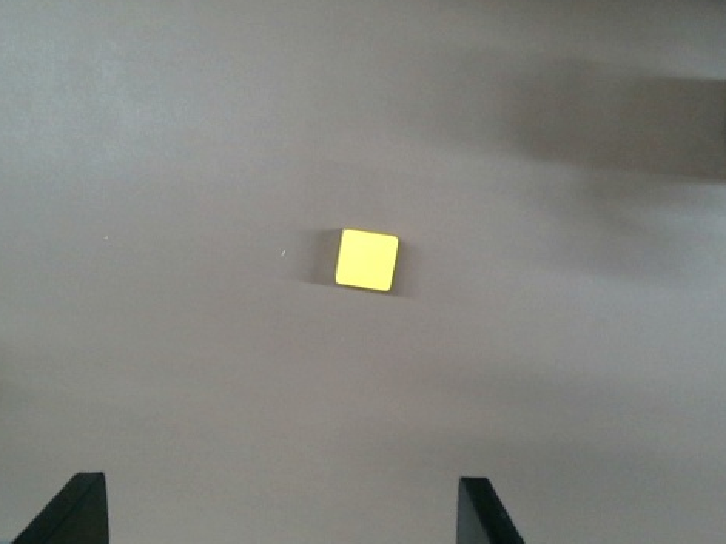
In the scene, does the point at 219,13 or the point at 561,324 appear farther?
the point at 561,324

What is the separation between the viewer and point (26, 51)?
21.64 inches

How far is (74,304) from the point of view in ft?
1.889

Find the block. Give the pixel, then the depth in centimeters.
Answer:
(366, 259), 53.8 centimeters

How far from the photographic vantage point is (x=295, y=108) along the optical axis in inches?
22.45

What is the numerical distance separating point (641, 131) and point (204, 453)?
1.767ft

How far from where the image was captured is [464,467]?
0.615 m

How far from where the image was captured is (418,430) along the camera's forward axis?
0.609m

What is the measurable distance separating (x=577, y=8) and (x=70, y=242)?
1.769 ft

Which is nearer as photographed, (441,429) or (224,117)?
(224,117)

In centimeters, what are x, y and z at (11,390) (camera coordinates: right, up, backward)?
(-35.6, -12.0, -58.0)

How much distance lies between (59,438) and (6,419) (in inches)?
2.22

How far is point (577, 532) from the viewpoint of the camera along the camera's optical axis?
0.629 m

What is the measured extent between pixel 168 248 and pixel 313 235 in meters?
0.143

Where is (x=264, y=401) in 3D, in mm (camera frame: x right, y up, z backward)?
(-100, -131, -596)

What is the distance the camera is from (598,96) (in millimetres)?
586

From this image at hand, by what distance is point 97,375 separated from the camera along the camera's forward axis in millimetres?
584
